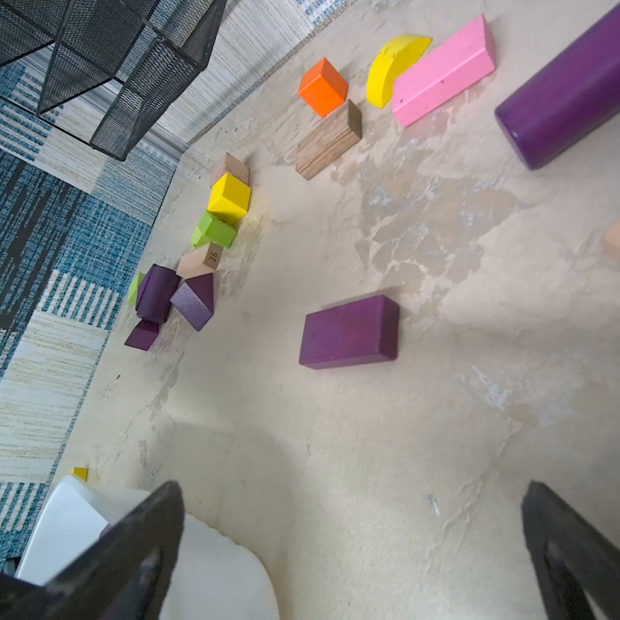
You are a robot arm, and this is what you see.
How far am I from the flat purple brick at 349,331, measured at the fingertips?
3.7in.

